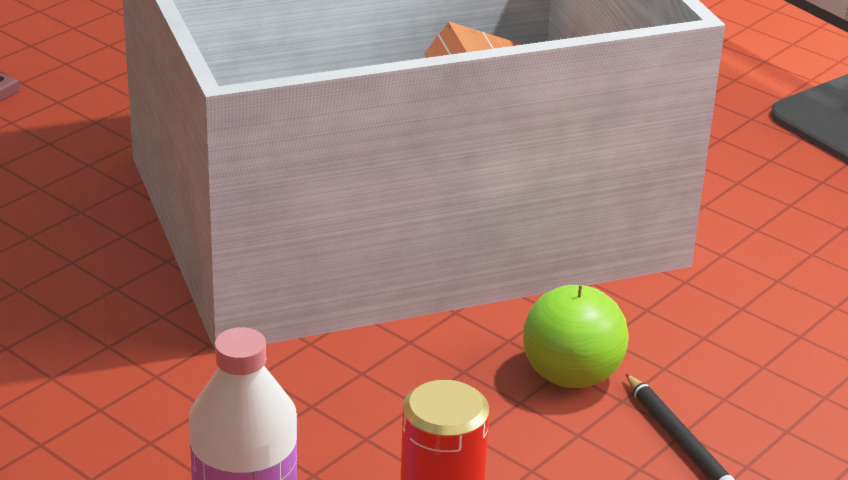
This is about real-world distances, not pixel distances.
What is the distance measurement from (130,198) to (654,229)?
0.446 m

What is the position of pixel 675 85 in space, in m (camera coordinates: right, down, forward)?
(0.191, -0.118, 1.367)

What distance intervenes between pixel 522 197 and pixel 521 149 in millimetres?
43

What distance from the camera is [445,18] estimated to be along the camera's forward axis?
1.607m

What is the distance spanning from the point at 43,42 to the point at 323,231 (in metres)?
0.563

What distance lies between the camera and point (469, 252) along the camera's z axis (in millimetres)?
1385

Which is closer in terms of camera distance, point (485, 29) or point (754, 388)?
point (754, 388)

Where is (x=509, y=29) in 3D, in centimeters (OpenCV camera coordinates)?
(7.8, -19.2, 163.6)

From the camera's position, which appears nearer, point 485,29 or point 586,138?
point 586,138

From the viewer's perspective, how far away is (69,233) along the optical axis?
1484 mm

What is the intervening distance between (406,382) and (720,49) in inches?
13.65

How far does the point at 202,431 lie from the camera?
1075 mm

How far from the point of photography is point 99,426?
1278mm

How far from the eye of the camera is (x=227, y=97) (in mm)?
1239

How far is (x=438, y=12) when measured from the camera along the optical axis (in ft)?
5.253

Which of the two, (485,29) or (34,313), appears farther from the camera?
(485,29)

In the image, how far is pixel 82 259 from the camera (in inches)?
57.19

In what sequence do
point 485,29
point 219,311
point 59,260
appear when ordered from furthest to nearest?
1. point 485,29
2. point 59,260
3. point 219,311

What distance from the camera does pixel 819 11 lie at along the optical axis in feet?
5.570

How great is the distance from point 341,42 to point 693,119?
13.82 inches

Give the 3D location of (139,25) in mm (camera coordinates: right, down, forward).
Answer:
(-229, -173, 1444)

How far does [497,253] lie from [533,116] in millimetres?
121

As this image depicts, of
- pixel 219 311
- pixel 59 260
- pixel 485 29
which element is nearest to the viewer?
pixel 219 311
